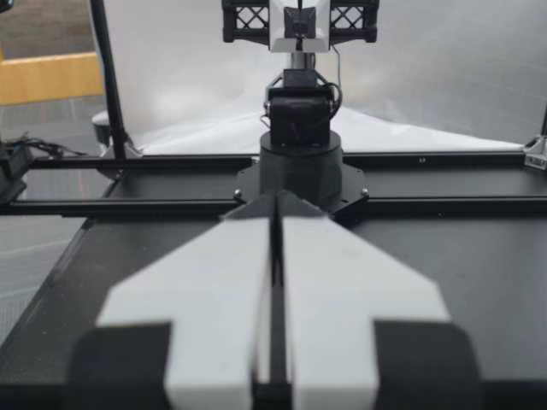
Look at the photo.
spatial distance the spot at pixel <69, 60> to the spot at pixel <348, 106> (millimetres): 1996
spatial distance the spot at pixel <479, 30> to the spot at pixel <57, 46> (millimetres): 2491
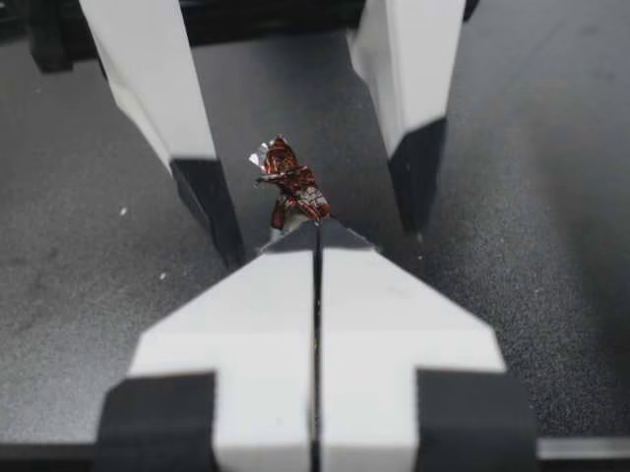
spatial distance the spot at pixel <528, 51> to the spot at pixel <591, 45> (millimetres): 41
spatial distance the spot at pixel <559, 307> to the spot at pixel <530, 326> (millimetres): 20
